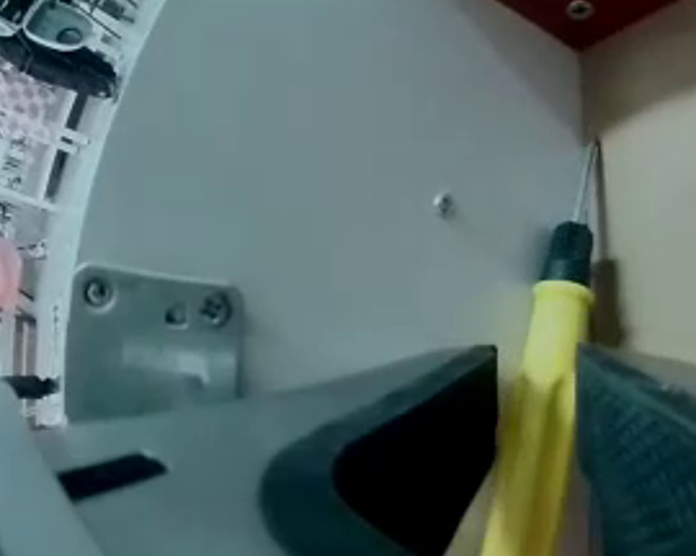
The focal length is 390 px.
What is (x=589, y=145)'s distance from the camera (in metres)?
0.118

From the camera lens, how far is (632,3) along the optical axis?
89mm

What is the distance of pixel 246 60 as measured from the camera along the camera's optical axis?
0.320ft

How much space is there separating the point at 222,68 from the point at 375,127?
43 millimetres

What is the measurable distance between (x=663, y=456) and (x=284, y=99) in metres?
0.119

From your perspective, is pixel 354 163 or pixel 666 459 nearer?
pixel 666 459

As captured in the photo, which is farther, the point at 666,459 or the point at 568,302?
the point at 568,302

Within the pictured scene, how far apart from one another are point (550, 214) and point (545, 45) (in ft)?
0.237

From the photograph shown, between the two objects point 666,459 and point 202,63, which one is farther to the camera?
point 202,63

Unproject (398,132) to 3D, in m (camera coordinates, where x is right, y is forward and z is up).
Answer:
(0.012, 0.107, 0.040)

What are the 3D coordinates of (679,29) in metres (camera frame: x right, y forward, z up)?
(0.106, 0.079, 0.082)

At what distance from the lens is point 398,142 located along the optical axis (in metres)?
0.107

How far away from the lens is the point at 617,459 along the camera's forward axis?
0.077 meters

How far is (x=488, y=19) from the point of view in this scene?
11.4 cm

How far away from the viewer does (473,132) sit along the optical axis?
11.2cm

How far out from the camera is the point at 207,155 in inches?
3.78

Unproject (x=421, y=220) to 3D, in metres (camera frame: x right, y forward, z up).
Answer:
(0.019, 0.107, 0.015)

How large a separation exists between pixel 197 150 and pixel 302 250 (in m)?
0.034

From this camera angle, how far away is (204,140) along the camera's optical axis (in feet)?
0.314

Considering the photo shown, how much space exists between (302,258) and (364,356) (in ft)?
0.091

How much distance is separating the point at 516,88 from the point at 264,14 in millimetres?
86
